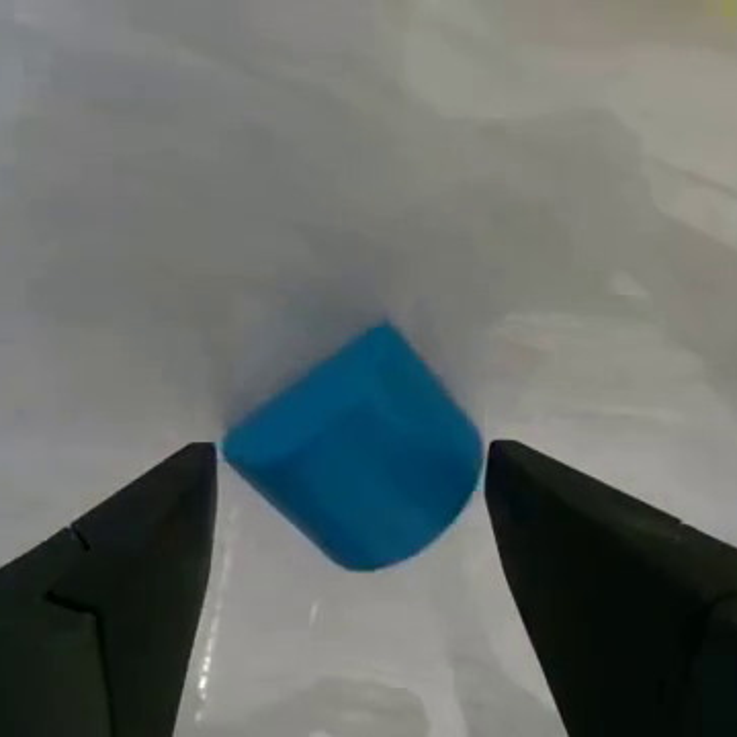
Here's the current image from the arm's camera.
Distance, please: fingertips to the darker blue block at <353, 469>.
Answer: 0.4 cm
